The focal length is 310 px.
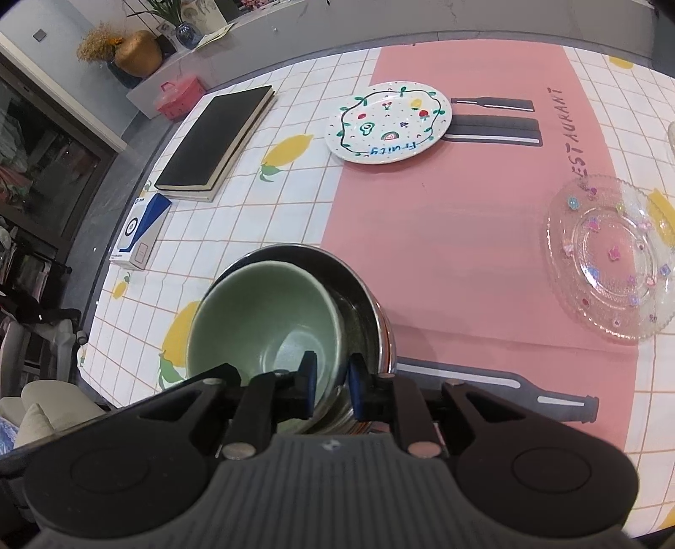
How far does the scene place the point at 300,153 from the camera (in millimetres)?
368

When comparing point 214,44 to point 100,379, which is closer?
point 100,379

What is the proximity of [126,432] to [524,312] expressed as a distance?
0.812 feet

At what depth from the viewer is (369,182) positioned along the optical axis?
0.309m

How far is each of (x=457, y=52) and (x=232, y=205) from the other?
0.391 meters

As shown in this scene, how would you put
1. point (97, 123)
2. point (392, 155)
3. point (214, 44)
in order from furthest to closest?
point (97, 123)
point (214, 44)
point (392, 155)

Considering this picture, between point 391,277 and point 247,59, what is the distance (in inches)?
67.06

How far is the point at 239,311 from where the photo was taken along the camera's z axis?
17.8 centimetres

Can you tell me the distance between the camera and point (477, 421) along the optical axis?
0.064 meters

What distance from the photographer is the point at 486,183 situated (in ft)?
0.850

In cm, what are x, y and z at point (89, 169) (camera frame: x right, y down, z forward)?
(-201.5, -95.4, 192.2)

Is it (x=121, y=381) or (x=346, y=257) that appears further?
(x=121, y=381)

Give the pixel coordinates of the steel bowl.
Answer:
(367, 296)

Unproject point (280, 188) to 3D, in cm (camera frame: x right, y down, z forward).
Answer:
(-6.1, -11.3, 35.7)

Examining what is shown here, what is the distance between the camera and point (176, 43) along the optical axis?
1391mm

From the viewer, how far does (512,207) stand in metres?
0.241

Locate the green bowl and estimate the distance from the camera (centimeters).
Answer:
(262,313), 18.1 centimeters

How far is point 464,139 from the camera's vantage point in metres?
0.285

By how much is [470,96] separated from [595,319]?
11.13 inches
